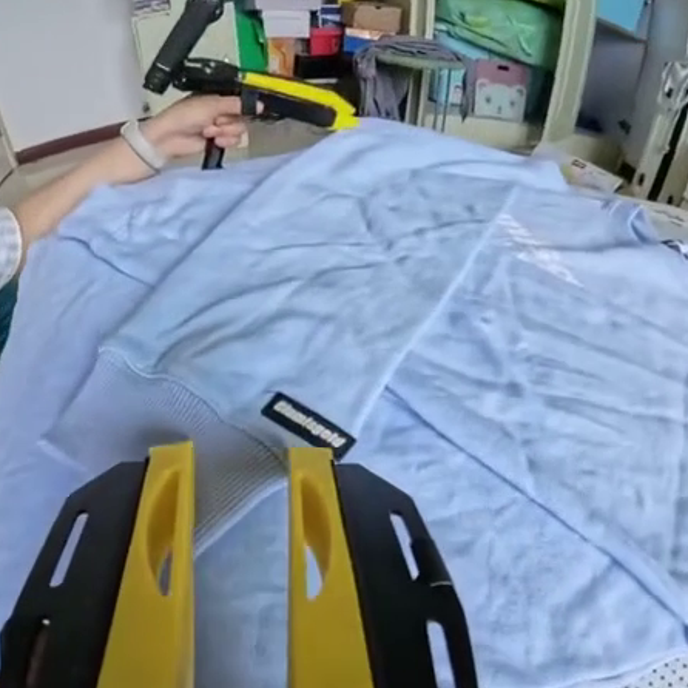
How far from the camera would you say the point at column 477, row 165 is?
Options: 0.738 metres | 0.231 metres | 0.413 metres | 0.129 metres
0.738 metres
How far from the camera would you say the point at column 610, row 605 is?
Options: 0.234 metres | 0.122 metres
0.234 metres
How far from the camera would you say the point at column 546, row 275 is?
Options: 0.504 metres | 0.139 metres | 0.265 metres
0.504 metres
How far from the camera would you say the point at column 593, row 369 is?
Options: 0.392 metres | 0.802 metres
0.392 metres
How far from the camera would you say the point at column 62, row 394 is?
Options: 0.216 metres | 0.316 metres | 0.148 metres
0.316 metres
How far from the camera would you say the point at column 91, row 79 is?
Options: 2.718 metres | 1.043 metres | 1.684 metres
2.718 metres
